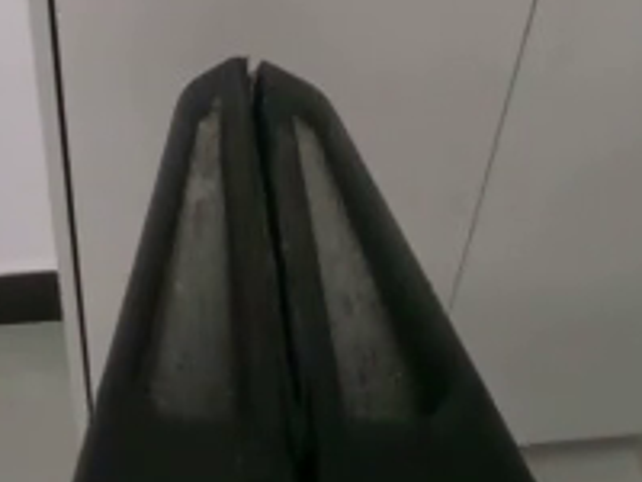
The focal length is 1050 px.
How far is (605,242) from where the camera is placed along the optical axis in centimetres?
81.0

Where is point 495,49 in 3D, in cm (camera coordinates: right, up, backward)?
(10.2, 11.6, -64.8)

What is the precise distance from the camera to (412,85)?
2.138 feet

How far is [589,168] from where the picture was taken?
0.745m

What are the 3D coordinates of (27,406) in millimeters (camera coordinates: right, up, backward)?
(-322, -180, -1130)

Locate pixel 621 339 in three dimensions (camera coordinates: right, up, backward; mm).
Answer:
(238, -77, -911)

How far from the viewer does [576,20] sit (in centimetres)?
64.3

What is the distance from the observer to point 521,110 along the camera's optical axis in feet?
2.263

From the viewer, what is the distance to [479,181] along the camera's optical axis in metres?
0.734

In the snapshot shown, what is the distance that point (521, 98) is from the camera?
682mm

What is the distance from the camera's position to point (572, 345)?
0.907 m

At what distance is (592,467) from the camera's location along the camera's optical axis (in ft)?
3.841
